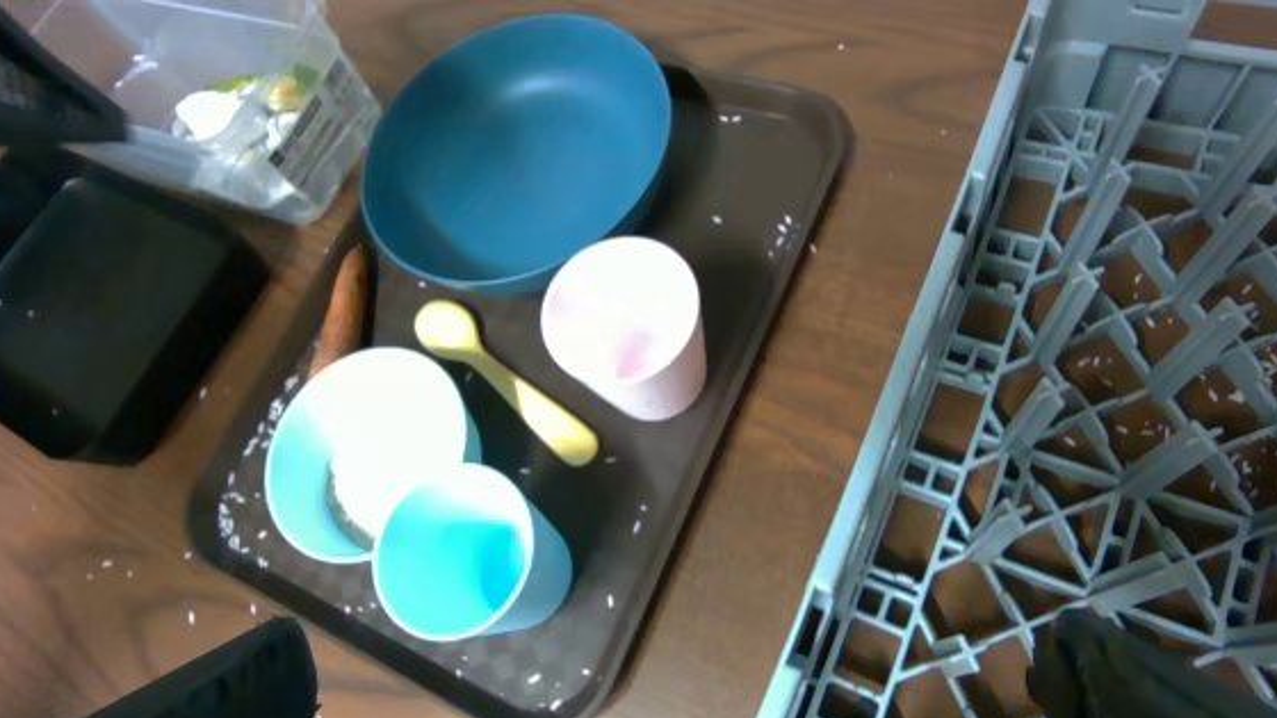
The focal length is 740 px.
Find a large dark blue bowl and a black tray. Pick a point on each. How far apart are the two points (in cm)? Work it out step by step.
Large dark blue bowl: pixel (516, 156), depth ≈ 50.5 cm
Black tray: pixel (765, 135), depth ≈ 46.8 cm
Gap in the image plane ≈ 16.5 cm
Depth gap = 50.5 - 46.8 = 3.7 cm
Total distance = √(gap in the image plane² + depth gap²) = √(16.5² + 3.7²) = 16.9 cm
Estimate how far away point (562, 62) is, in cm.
49.5
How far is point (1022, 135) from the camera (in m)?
0.41
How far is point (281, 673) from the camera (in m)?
0.09
